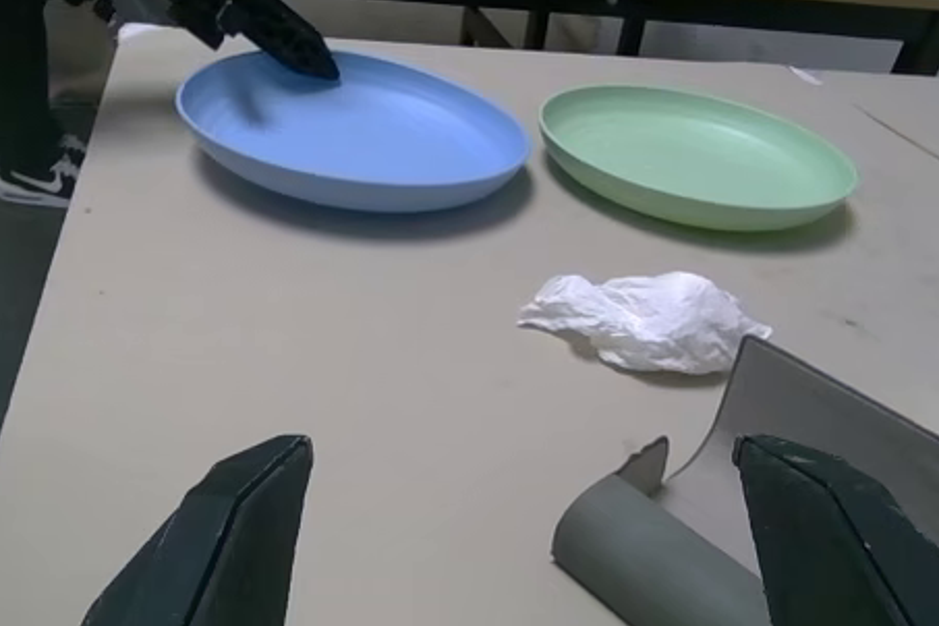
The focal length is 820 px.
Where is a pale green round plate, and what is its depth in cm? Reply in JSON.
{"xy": [691, 158], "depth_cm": 51.9}
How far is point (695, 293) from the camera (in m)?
0.33
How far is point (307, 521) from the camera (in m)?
0.24
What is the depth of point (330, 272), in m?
0.36
